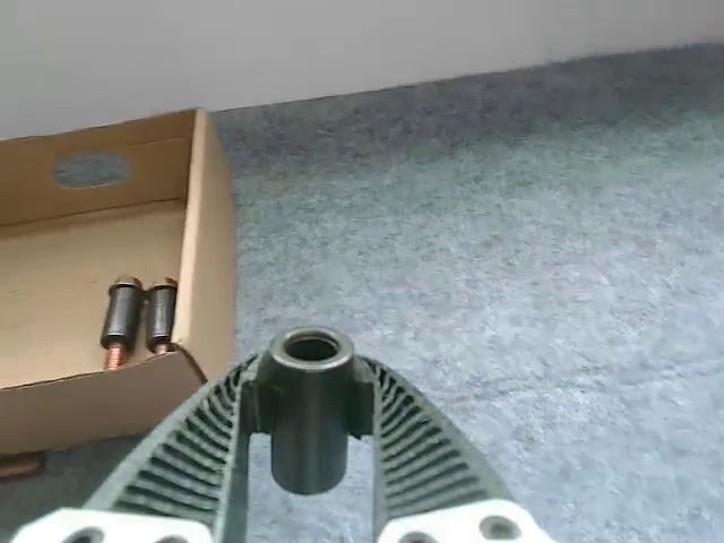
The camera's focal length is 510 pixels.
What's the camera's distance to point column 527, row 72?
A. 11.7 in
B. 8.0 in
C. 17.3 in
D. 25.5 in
C. 17.3 in
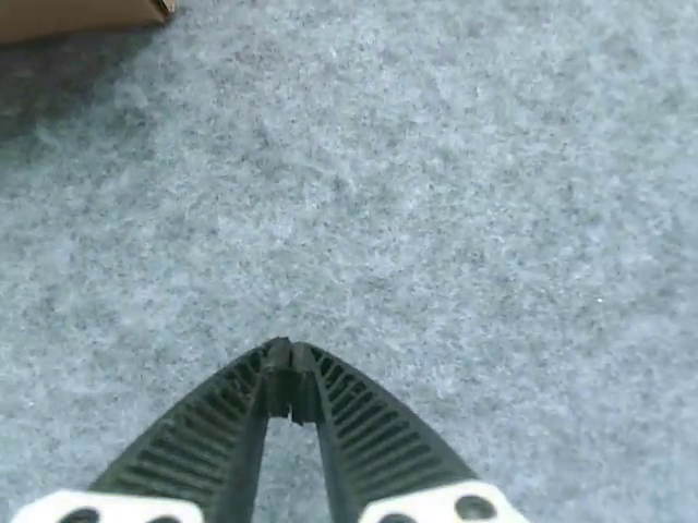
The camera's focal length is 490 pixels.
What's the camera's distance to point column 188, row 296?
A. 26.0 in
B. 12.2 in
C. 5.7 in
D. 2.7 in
C. 5.7 in
